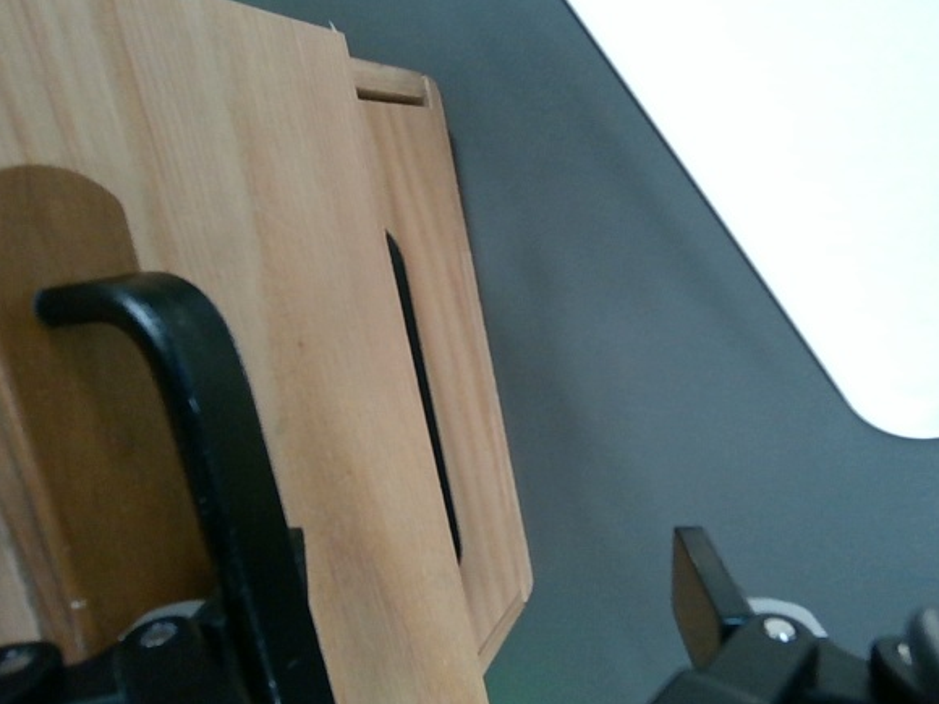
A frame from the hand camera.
**Question:** Does aligning the hand with the handle at (217, 421) involve moving right?
1. No
2. Yes
**Answer:** 1. No

**Question:** In the wrist camera, up or down from the end effector centerline, how far is the handle at (217, 421)?
1. 4.2 cm up
2. 4.2 cm down
**Answer:** 1. 4.2 cm up

**Question:** The handle at (217, 421) — depth?
1. 4.8 cm
2. 15.9 cm
3. 10.7 cm
4. 7.2 cm
**Answer:** 3. 10.7 cm

